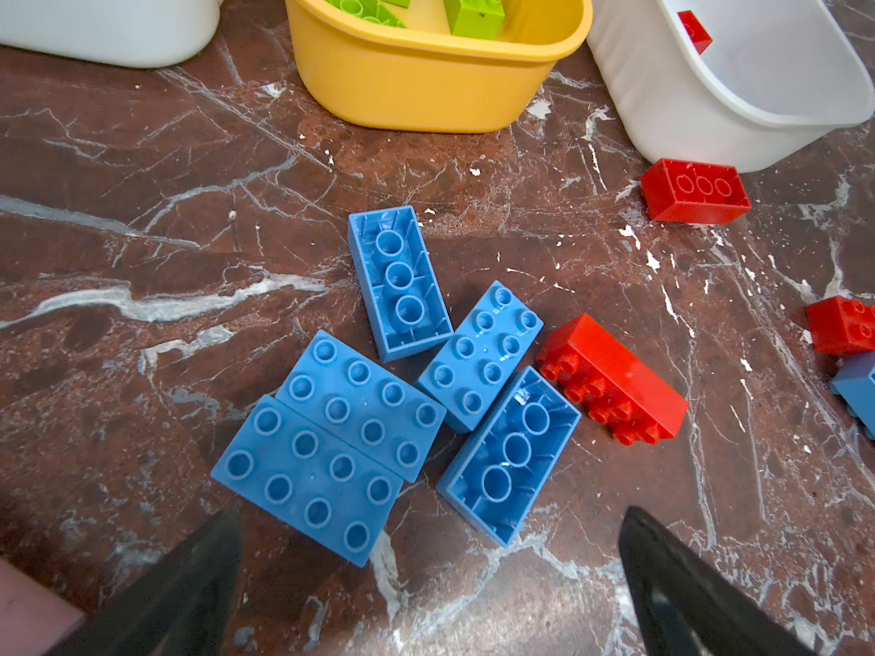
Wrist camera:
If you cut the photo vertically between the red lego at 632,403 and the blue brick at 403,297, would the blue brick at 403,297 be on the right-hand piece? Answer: no
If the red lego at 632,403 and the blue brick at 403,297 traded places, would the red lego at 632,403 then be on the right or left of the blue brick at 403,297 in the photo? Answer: left
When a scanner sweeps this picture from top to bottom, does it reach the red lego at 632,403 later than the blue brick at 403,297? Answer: yes
